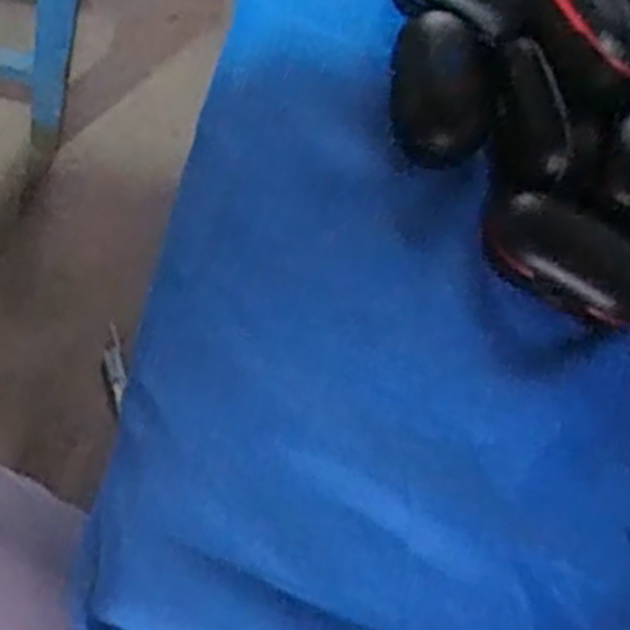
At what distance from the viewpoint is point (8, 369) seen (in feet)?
3.110

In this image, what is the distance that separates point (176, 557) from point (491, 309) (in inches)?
5.88

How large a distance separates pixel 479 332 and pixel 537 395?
0.100 ft

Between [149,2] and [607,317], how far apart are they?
960 millimetres

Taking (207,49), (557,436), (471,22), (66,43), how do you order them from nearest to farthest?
(557,436) → (471,22) → (66,43) → (207,49)

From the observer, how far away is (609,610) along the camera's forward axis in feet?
1.171

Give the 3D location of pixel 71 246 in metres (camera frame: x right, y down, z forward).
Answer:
(-0.262, -0.073, 1.028)

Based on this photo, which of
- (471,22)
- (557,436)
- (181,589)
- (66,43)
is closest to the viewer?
(181,589)

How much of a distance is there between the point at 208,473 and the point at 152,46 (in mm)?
960

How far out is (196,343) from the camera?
1.158ft

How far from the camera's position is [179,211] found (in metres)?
0.375

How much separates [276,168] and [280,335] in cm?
7.2

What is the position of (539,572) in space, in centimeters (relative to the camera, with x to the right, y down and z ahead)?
(7.5, 8.6, 35.5)

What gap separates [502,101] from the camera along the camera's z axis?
0.406 m

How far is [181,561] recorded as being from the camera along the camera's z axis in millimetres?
325

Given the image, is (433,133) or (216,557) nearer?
(216,557)

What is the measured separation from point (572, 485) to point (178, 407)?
0.144 metres

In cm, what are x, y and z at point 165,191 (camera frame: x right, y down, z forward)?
(-16.4, -13.6, 105.6)

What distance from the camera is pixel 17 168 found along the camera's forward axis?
3.444 feet

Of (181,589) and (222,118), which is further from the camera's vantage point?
(222,118)

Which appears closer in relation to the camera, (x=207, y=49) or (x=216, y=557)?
(x=216, y=557)

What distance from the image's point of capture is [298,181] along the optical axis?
39.0cm

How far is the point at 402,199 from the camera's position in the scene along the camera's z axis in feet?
1.278
